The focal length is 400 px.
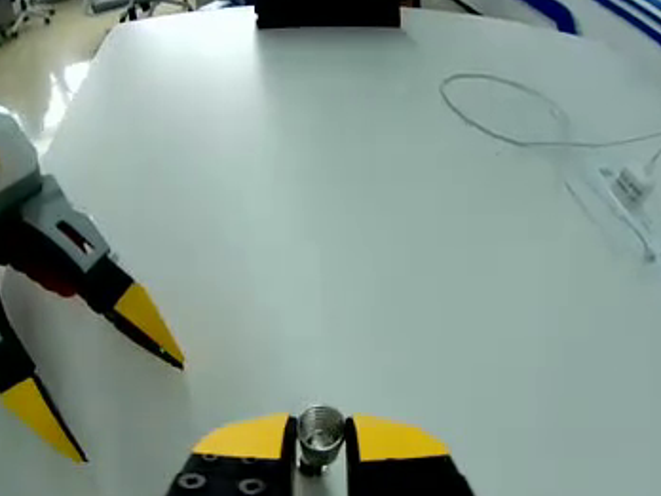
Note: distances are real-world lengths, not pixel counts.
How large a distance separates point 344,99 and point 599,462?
40.1 cm

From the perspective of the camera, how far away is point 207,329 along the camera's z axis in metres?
0.231

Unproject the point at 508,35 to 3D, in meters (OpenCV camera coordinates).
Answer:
(0.344, -0.403, 0.633)

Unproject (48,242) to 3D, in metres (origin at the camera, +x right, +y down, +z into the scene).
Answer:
(-0.151, -0.001, 0.176)

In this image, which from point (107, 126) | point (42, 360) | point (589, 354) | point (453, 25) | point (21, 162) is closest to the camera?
point (21, 162)

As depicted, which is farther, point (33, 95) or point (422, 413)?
point (33, 95)

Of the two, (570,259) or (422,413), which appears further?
(570,259)

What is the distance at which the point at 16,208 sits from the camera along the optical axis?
0.558 feet

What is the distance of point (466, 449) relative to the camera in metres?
0.197

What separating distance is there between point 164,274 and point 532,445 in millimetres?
260

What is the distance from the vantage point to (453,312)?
254 mm

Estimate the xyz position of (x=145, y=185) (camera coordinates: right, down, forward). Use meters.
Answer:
(-0.152, -0.050, 0.301)

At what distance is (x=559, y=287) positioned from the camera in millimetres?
273

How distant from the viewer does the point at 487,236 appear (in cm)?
29.9

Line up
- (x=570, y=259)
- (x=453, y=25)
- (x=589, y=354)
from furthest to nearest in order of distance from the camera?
(x=453, y=25) → (x=570, y=259) → (x=589, y=354)

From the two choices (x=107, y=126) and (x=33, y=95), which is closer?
(x=107, y=126)

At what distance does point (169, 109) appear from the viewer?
14.63 inches

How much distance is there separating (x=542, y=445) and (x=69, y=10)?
161.71 inches

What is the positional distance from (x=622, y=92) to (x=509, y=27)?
26.5cm

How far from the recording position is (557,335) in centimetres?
24.7

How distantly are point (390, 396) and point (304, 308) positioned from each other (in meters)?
0.076

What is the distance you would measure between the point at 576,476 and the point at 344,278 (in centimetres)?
20.5

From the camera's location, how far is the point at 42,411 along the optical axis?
0.148 meters
